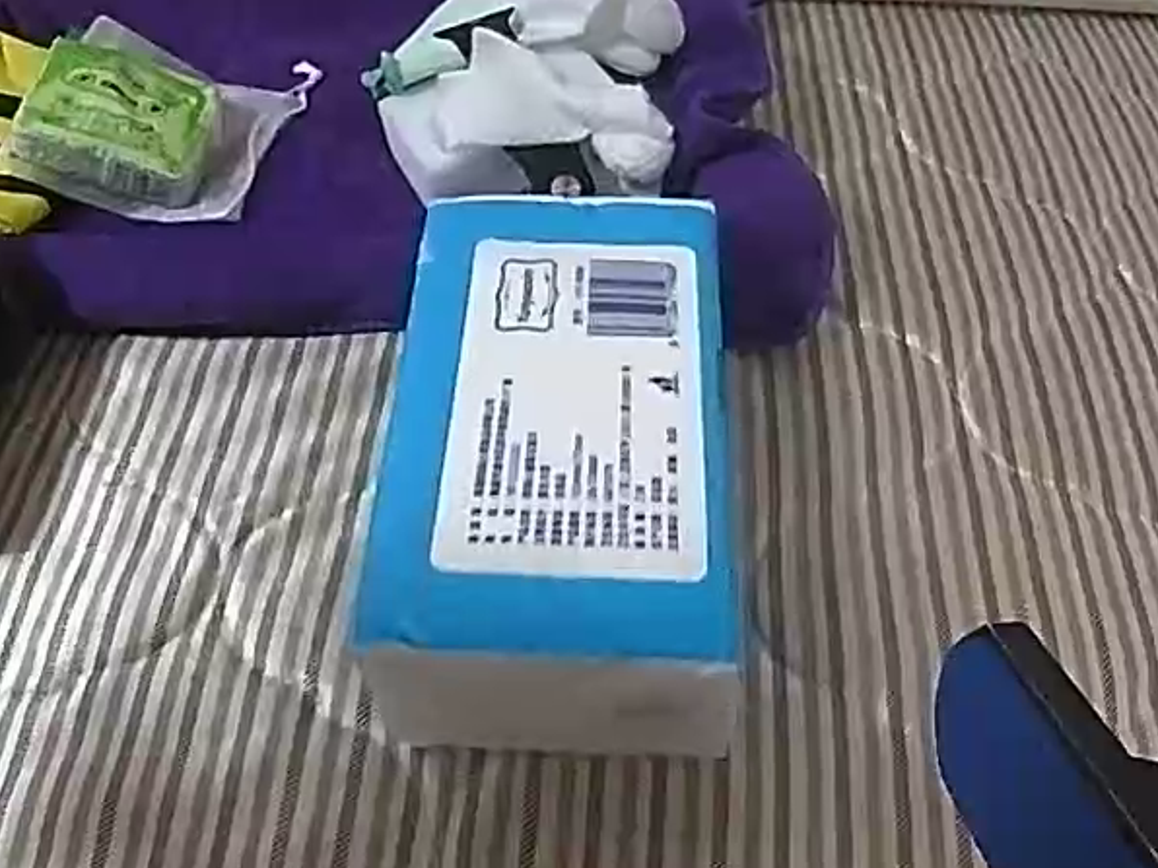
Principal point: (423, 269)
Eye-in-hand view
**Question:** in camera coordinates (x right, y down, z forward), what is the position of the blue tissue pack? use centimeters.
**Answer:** (2.8, 3.9, 29.4)

